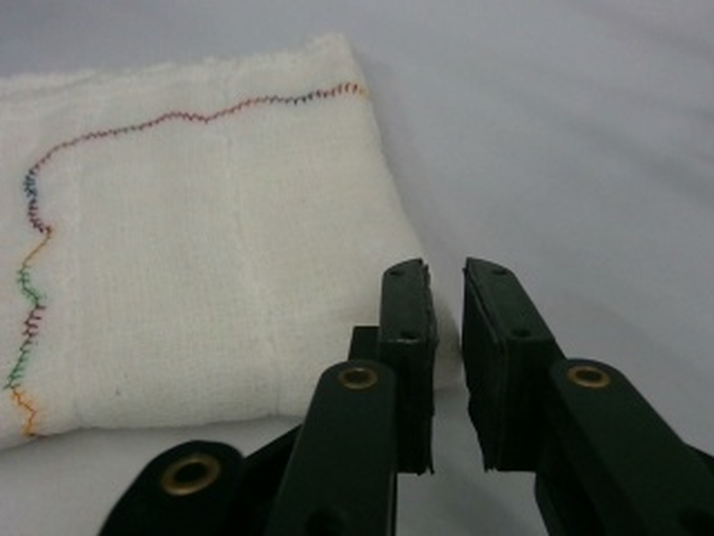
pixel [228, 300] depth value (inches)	5.1
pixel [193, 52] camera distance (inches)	8.3
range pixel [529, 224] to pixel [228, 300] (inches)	3.5
